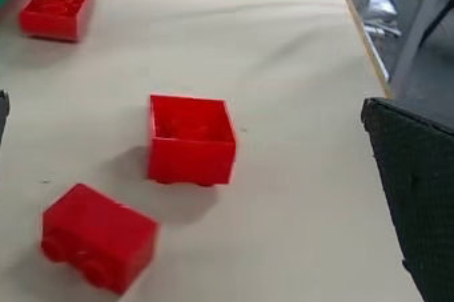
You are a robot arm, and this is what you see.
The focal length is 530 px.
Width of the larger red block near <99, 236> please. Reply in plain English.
The span of the larger red block near <99, 236> from edge to edge is 2.5cm.

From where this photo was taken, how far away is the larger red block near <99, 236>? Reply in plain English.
The estimated depth of the larger red block near <99, 236> from the camera is 16.0cm.

